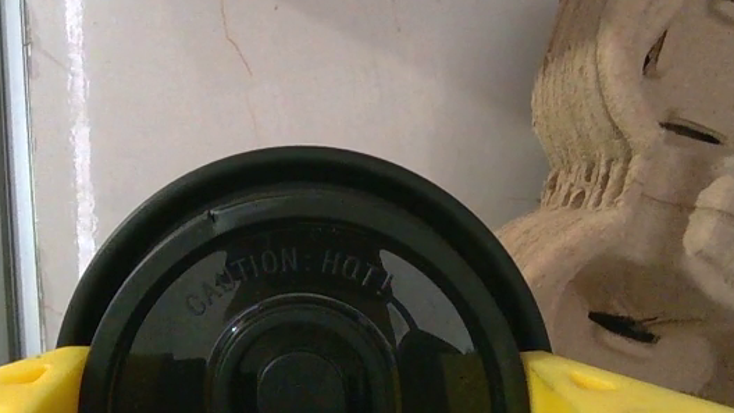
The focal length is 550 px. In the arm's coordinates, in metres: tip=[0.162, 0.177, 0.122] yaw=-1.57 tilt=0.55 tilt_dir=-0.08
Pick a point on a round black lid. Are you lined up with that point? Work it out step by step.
Round black lid: at (306, 327)
Going straight down, the gripper lands at: (306, 377)
Offset right in the image ≈ -0.001 m
Offset up in the image ≈ 0.011 m
Image right, in the arm's axes = (cos(yaw), sin(yaw)) = (cos(-1.57), sin(-1.57)) = (0.001, -1.000)
Image up, in the arm's axes = (-sin(yaw), cos(yaw)) = (1.000, 0.001)
Move = offset right · image right + offset up · image up = -0.001 · (0.001, -1.000) + 0.011 · (1.000, 0.001) = (0.011, 0.001) m
Goal = tip + move = (0.162, 0.177) + (0.011, 0.001) = (0.173, 0.178) m
Distance to move = √(0.011² + 0.001²) = 0.011 m
Lined up (within 0.02 m)? 0.011 < 0.02, so yes
